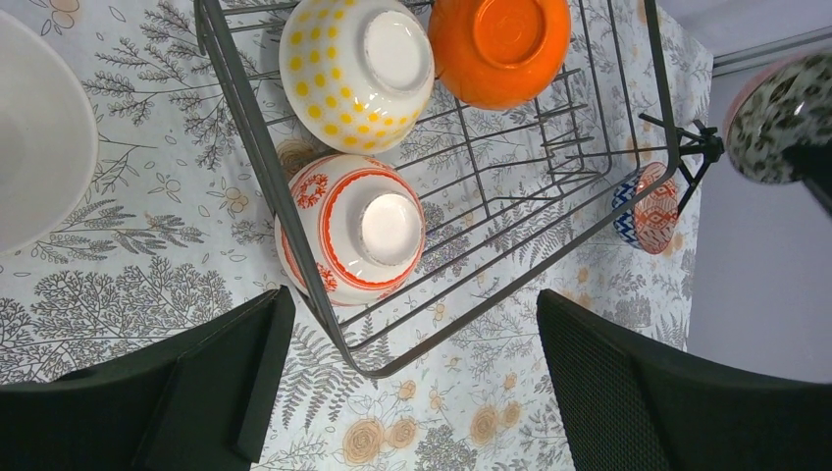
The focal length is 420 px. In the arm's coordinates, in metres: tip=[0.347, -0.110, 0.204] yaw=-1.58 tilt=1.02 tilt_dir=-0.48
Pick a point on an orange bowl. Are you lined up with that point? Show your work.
Orange bowl: at (497, 38)
Going straight down, the gripper lands at: (311, 273)
Error right in the picture ≈ 0.145 m
Error up in the picture ≈ 0.165 m
Picture right, in the arm's axes = (cos(yaw), sin(yaw)) = (cos(-1.58), sin(-1.58)) = (-0.009, -1.000)
Picture up, in the arm's axes = (-sin(yaw), cos(yaw)) = (1.000, -0.009)
Move = error right · picture right + error up · picture up = 0.145 · (-0.009, -1.000) + 0.165 · (1.000, -0.009) = (0.164, -0.146) m
Target = tip + move = (0.347, -0.110) + (0.164, -0.146) = (0.511, -0.256) m
Distance to move = √(0.164² + (-0.146)²) = 0.220 m
Lined up (within 0.02 m)? 0.220 ≥ 0.02, so no
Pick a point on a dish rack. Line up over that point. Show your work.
Dish rack: at (567, 172)
Going straight down, the gripper lands at: (311, 273)
Error right in the picture ≈ 0.365 m
Error up in the picture ≈ 0.097 m
Picture right, in the arm's axes = (cos(yaw), sin(yaw)) = (cos(-1.58), sin(-1.58)) = (-0.009, -1.000)
Picture up, in the arm's axes = (-sin(yaw), cos(yaw)) = (1.000, -0.009)
Move = error right · picture right + error up · picture up = 0.365 · (-0.009, -1.000) + 0.097 · (1.000, -0.009) = (0.094, -0.366) m
Target = tip + move = (0.347, -0.110) + (0.094, -0.366) = (0.441, -0.476) m
Distance to move = √(0.094² + (-0.366)²) = 0.378 m
Already lined up (within 0.02 m)? 0.378 ≥ 0.02, so no
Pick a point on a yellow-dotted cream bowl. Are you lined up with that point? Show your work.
Yellow-dotted cream bowl: at (356, 58)
Going straight down, the gripper lands at: (311, 273)
Error right in the picture ≈ 0.040 m
Error up in the picture ≈ 0.131 m
Picture right, in the arm's axes = (cos(yaw), sin(yaw)) = (cos(-1.58), sin(-1.58)) = (-0.009, -1.000)
Picture up, in the arm's axes = (-sin(yaw), cos(yaw)) = (1.000, -0.009)
Move = error right · picture right + error up · picture up = 0.040 · (-0.009, -1.000) + 0.131 · (1.000, -0.009) = (0.131, -0.041) m
Target = tip + move = (0.347, -0.110) + (0.131, -0.041) = (0.478, -0.151) m
Distance to move = √(0.131² + (-0.041)²) = 0.137 m
Lined up (within 0.02 m)? 0.137 ≥ 0.02, so no
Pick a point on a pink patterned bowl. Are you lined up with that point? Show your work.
Pink patterned bowl: at (356, 201)
Going straight down, the gripper lands at: (311, 273)
Error right in the picture ≈ 0.042 m
Error up in the picture ≈ 0.041 m
Picture right, in the arm's axes = (cos(yaw), sin(yaw)) = (cos(-1.58), sin(-1.58)) = (-0.009, -1.000)
Picture up, in the arm's axes = (-sin(yaw), cos(yaw)) = (1.000, -0.009)
Move = error right · picture right + error up · picture up = 0.042 · (-0.009, -1.000) + 0.041 · (1.000, -0.009) = (0.041, -0.042) m
Target = tip + move = (0.347, -0.110) + (0.041, -0.042) = (0.388, -0.152) m
Distance to move = √(0.041² + (-0.042)²) = 0.059 m
Lined up (within 0.02 m)? 0.059 ≥ 0.02, so no
